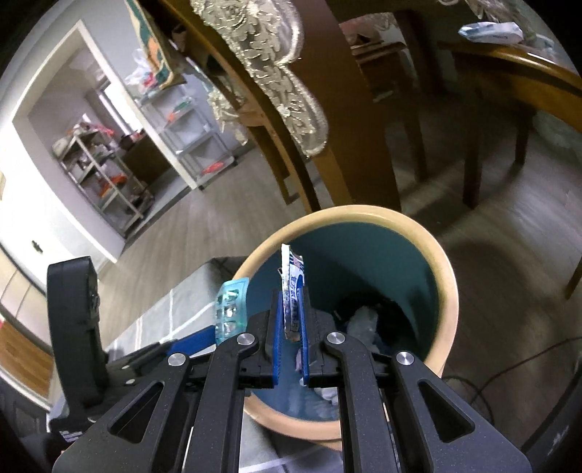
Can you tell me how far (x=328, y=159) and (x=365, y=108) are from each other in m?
0.09

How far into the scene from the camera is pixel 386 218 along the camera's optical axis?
23.4 cm

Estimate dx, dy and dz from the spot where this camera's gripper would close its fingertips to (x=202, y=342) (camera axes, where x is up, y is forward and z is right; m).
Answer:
(-0.059, 0.054, -0.085)

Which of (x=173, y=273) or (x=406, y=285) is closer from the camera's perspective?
(x=406, y=285)

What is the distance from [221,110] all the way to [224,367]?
2.998ft

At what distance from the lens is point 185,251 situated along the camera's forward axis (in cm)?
101.2

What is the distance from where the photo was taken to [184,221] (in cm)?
129.0

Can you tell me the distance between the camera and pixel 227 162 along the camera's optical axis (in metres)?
1.49

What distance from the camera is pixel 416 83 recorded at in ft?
3.53

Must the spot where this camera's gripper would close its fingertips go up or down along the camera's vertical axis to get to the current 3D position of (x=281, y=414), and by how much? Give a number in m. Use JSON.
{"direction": "down", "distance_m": 0.113}

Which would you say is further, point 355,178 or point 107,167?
point 107,167

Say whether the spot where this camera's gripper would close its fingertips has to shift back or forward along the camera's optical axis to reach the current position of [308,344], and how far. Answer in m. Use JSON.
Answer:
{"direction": "back", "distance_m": 0.052}

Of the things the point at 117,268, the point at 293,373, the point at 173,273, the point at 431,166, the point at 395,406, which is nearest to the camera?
the point at 395,406

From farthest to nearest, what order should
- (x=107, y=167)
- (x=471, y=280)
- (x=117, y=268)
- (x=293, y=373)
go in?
(x=107, y=167), (x=117, y=268), (x=471, y=280), (x=293, y=373)

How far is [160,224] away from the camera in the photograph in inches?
60.49

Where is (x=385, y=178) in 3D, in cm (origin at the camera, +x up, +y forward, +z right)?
(9.9, 32.7, 15.0)

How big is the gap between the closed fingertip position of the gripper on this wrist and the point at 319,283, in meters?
0.24

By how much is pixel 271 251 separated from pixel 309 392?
0.23 metres

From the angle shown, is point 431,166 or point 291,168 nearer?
point 291,168

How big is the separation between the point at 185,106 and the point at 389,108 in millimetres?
1270

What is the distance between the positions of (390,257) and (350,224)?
6.7cm

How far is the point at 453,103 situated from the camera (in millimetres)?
803

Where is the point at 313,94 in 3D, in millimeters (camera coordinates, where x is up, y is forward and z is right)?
(167, 216, 24)

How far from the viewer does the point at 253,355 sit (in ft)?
0.24

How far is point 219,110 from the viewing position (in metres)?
0.75

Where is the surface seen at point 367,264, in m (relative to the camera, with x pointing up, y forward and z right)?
(-0.036, 0.319, 0.112)

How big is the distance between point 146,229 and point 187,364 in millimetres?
2103
